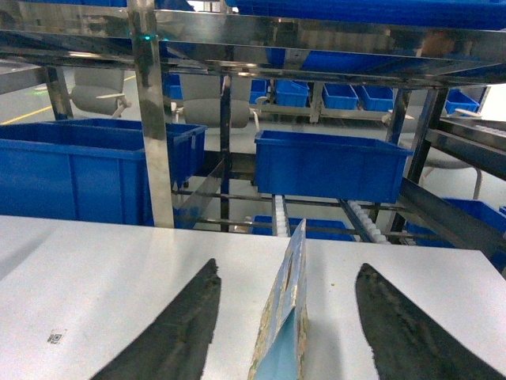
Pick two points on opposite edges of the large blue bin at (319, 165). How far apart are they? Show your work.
Real size ≈ 44.6 cm
Edge pixels: (256, 161), (402, 172)
Size in the image = √((402 − 256)² + (172 − 161)²) = 146 px
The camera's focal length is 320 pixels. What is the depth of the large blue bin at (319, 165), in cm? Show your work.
Depth = focal length × real size ÷ size in the image = 320 × 44.6 ÷ 146 = 97.8 cm
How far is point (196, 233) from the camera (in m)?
0.560
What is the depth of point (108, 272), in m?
0.470
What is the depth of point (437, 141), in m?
1.058
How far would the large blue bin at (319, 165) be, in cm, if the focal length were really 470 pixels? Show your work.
Depth = focal length × real size ÷ size in the image = 470 × 44.6 ÷ 146 = 143.6 cm
